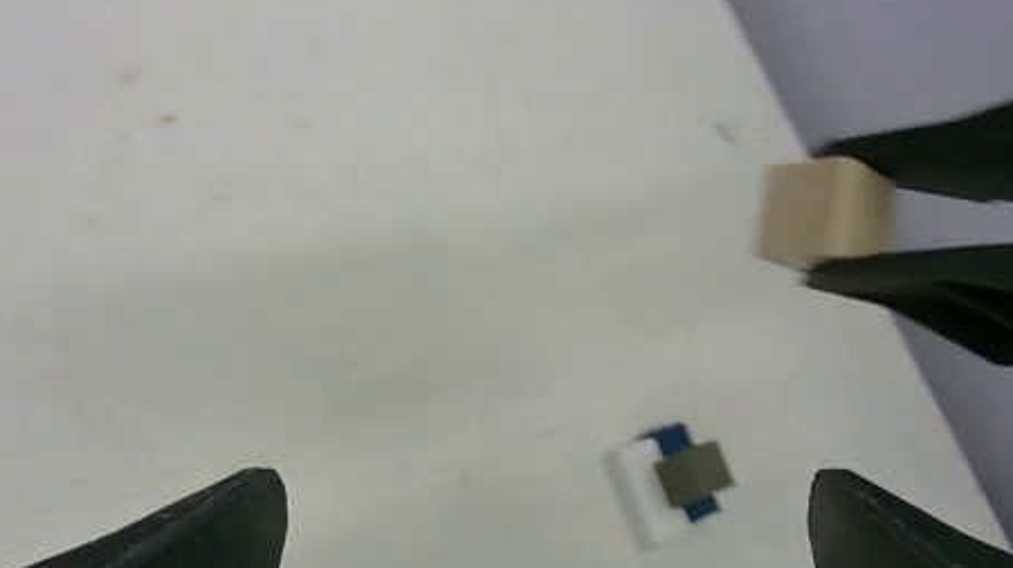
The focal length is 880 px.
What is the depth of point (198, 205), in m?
0.43
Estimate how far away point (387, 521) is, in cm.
42.5
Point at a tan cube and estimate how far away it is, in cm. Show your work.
Location: (825, 205)
Edge pixels: (762, 213), (892, 213)
Size in pixels = 892 − 762 = 130 px
True size ≈ 4.1 cm
Depth = focal length × true size / size in pixels = 880 × 4.1 / 130 = 27.8 cm
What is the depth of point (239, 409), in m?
0.40
